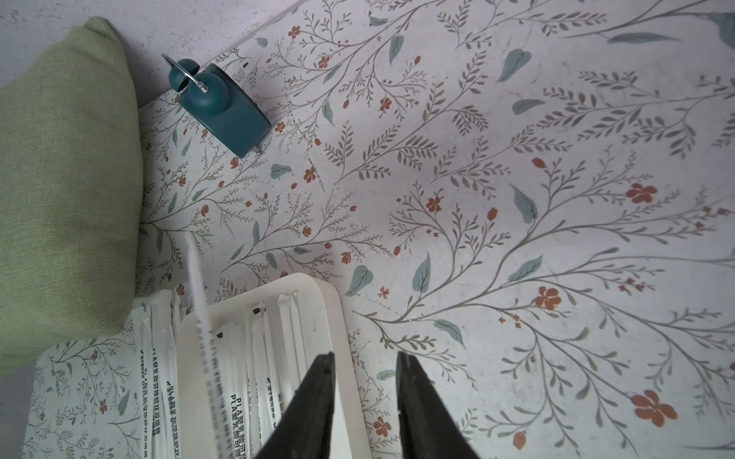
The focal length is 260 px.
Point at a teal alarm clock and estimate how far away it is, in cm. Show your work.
Position in the image: (213, 98)
Endpoints: (194, 117), (230, 78)
Size in the image = √((230 - 194)² + (117 - 78)²) = 53 px
Actual size ≈ 5.3 cm
Distance from the camera = focal length · actual size / size in the image = 260 · 5.3 / 53 = 26.0 cm
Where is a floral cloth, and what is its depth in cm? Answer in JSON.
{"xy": [491, 173], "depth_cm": 21.8}
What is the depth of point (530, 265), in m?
0.196
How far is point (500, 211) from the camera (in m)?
0.210
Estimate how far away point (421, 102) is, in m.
0.255
